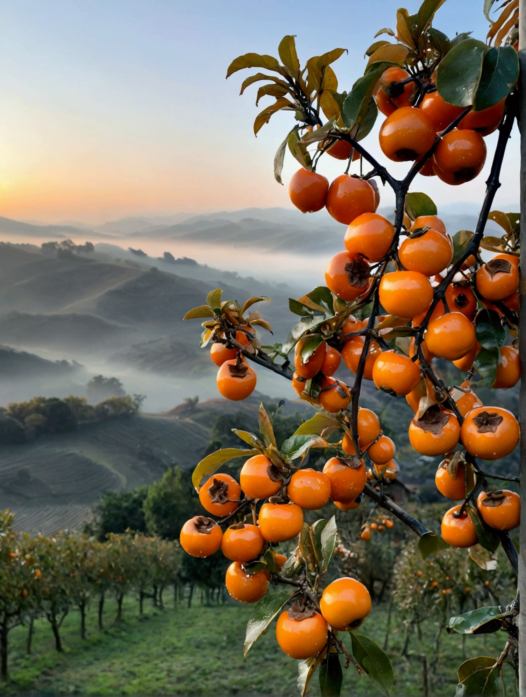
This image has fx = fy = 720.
Depth to the green leaf at column 217, row 463, please. Tell me briefly.
About 37.4 inches from the camera.

how far away is the point at column 483, row 87 from the camera in this shot
Tell me briefly.
Looks like 29.4 inches.

What distance separates the ripe persimmon at column 490, row 433 from the camera? Tell me briefly.
Approximately 31.3 inches.

Ranking the point at column 222, row 337 and the point at column 221, row 540 by distance from the camera, which comes out farther? Tell me briefly.
The point at column 222, row 337, by depth.

From this vantage point, how far off is the point at column 505, row 75? Answer in a sentence.
The point at column 505, row 75 sits about 29.4 inches away.

